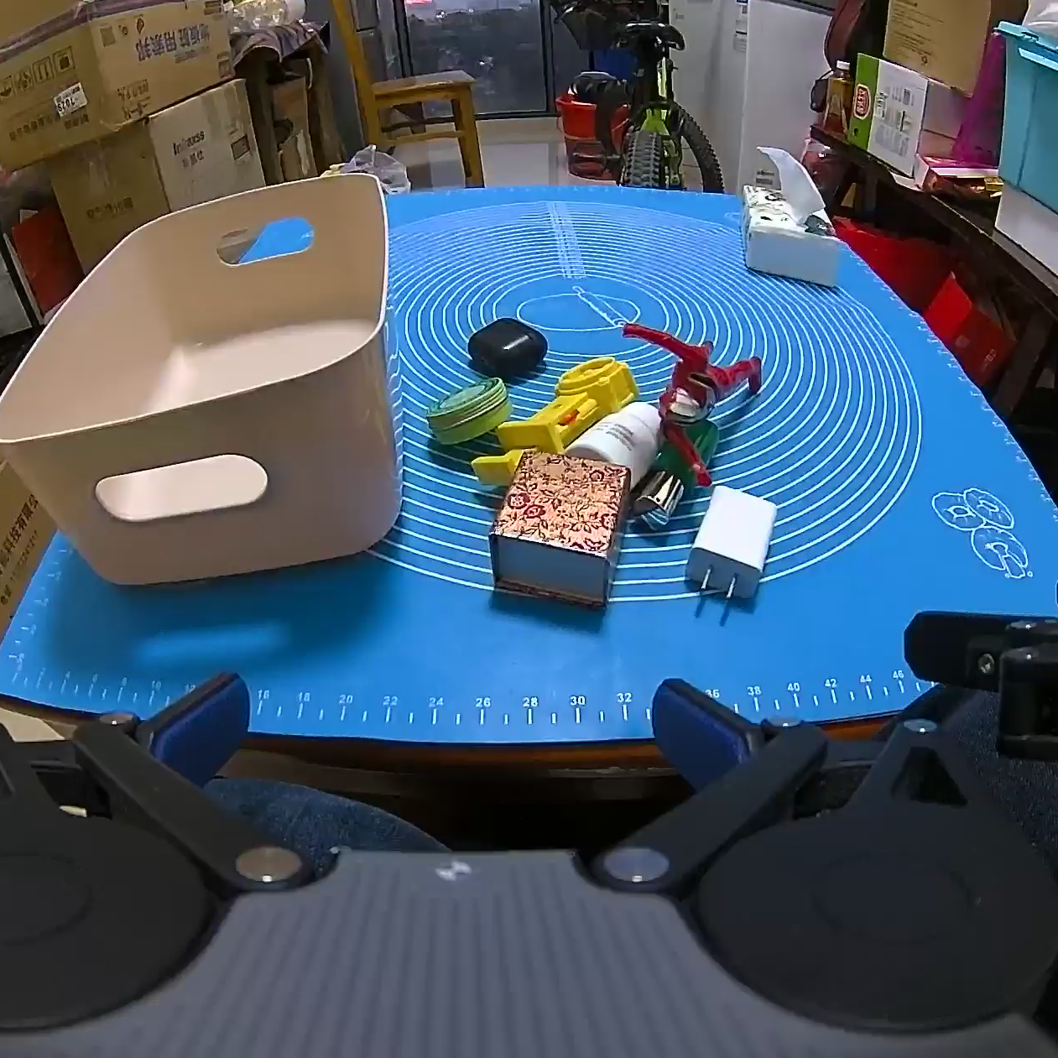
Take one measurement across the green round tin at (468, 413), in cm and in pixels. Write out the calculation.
Physical size: about 4.7 cm
Edges: (430, 431), (508, 395)
Apparent size = sqrt((508 - 430)^2 + (431 - 395)^2) = 86 px
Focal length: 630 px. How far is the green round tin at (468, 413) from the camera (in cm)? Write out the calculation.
Depth = focal length * physical size / apparent size = 630 * 4.7 / 86 = 34.4 cm
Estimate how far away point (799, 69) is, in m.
1.049
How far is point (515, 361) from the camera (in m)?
0.396
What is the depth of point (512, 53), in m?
2.443
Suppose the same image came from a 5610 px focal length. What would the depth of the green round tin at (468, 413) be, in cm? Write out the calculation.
Depth = focal length * physical size / apparent size = 5610 * 4.7 / 86 = 306.6 cm
